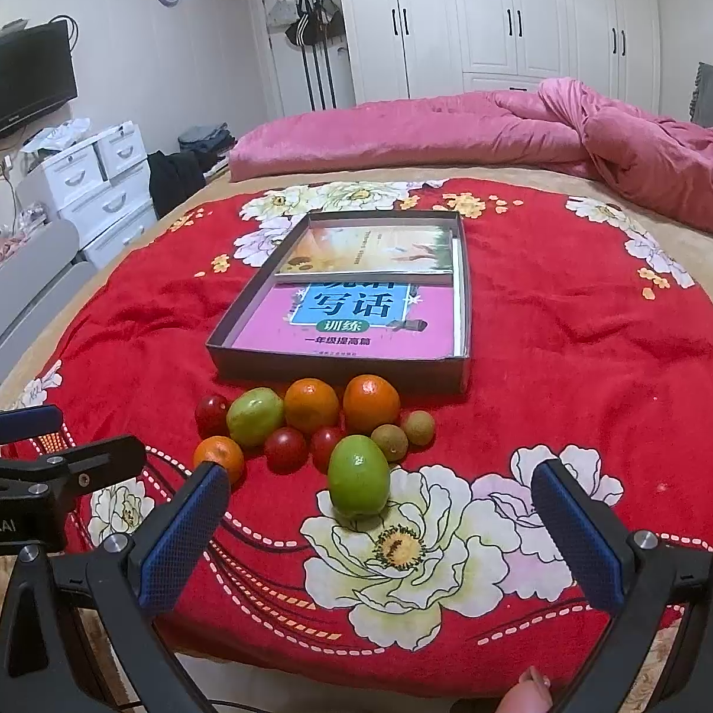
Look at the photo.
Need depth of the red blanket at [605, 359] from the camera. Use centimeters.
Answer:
Close to 28.2 centimeters.
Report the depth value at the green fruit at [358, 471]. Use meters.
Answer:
It's 0.210 meters away.
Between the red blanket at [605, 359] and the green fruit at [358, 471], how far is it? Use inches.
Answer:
Estimated: 9.3 inches.
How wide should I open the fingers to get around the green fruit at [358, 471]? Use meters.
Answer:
Approximately 0.038 meters.
